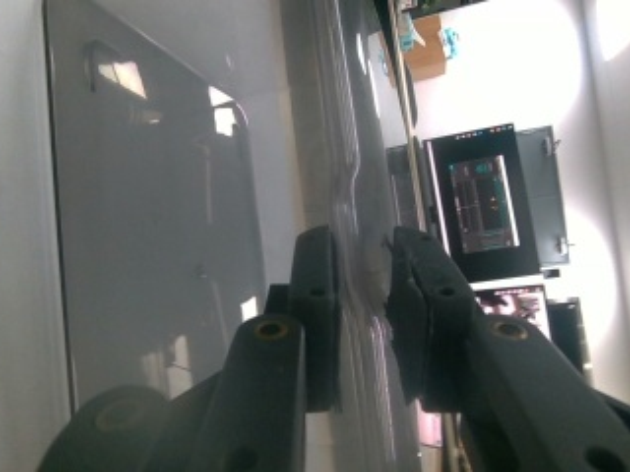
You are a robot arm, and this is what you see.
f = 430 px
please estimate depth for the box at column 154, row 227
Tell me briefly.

About 19.1 cm from the camera.

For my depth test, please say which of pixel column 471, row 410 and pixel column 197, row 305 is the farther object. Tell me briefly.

Farther: pixel column 197, row 305

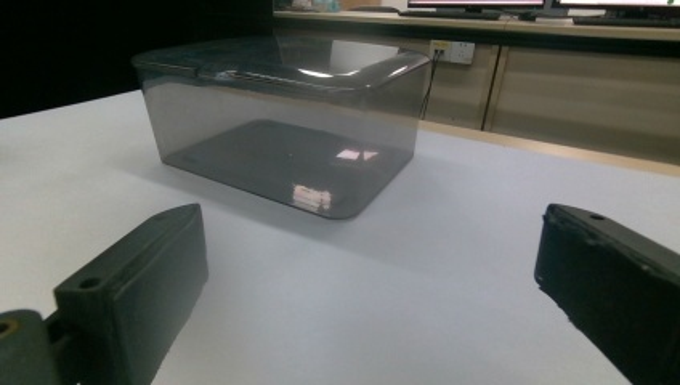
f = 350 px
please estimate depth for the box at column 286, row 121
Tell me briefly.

About 24.5 cm from the camera.

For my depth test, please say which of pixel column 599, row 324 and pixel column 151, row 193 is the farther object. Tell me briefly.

Farther: pixel column 151, row 193

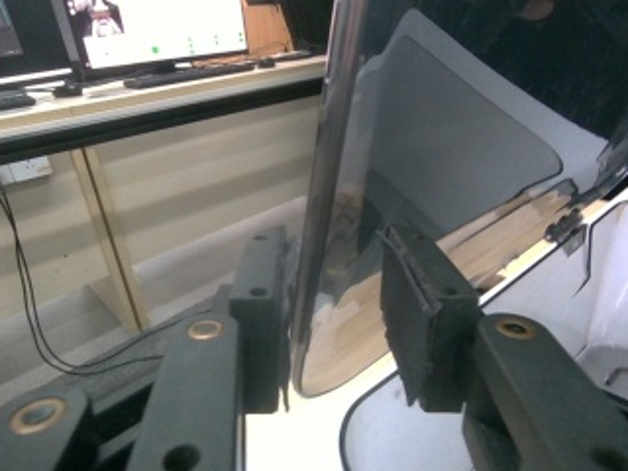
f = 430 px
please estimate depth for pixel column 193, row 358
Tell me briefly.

About 6.2 cm from the camera.

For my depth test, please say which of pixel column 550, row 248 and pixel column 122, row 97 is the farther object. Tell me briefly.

Farther: pixel column 122, row 97

